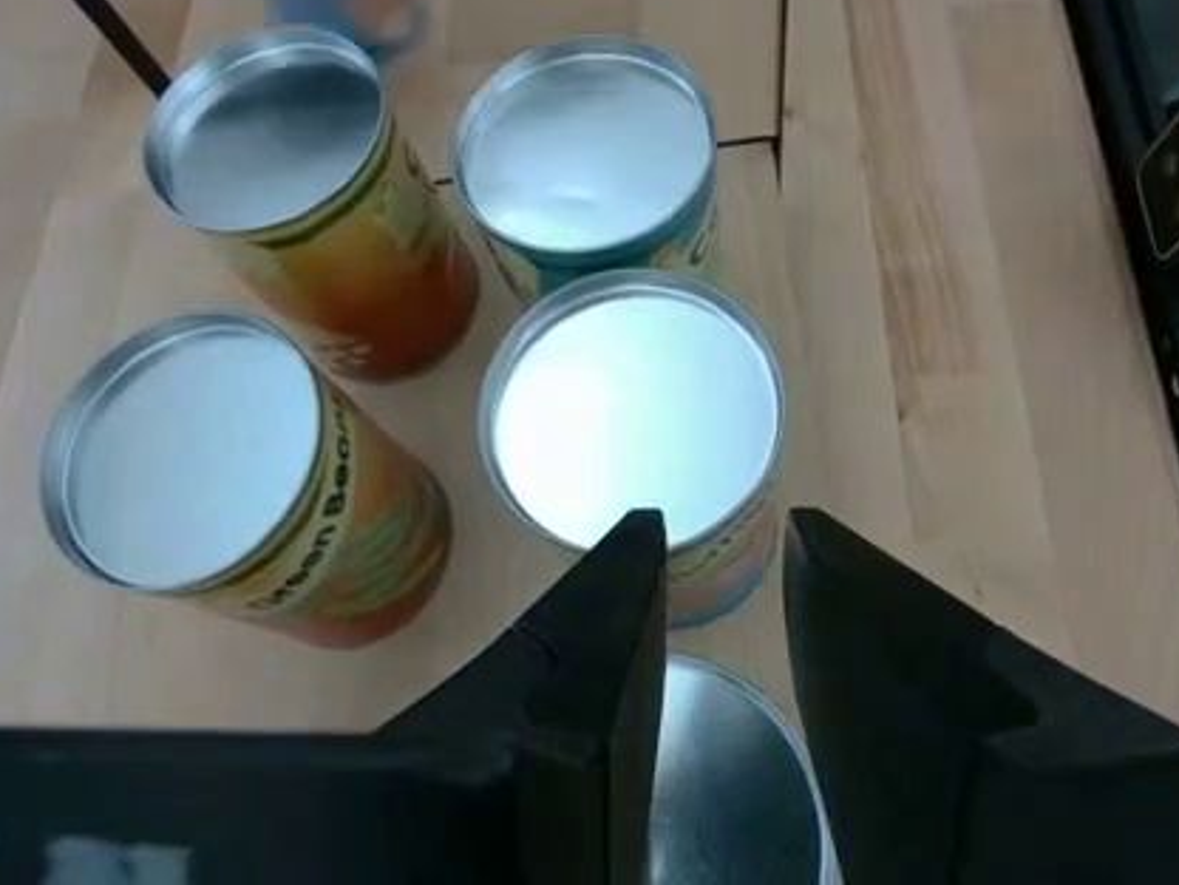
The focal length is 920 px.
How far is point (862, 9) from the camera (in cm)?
41.9
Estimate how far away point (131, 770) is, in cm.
3.5
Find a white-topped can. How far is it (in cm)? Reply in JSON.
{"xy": [636, 378], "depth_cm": 20.8}
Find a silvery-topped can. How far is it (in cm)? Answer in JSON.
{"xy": [585, 131], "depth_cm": 23.7}
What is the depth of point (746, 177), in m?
0.390
